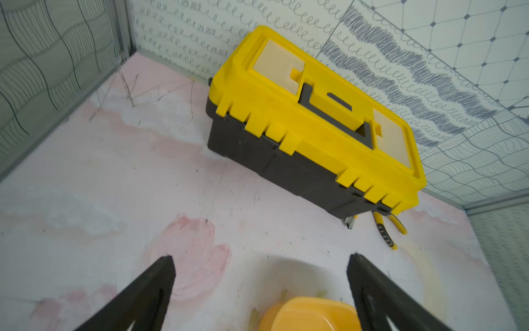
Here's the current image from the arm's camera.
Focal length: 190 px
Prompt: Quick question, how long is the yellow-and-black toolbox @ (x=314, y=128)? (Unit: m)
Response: 0.326 m

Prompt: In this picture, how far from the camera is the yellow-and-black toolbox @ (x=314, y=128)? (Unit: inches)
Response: 9.6 in

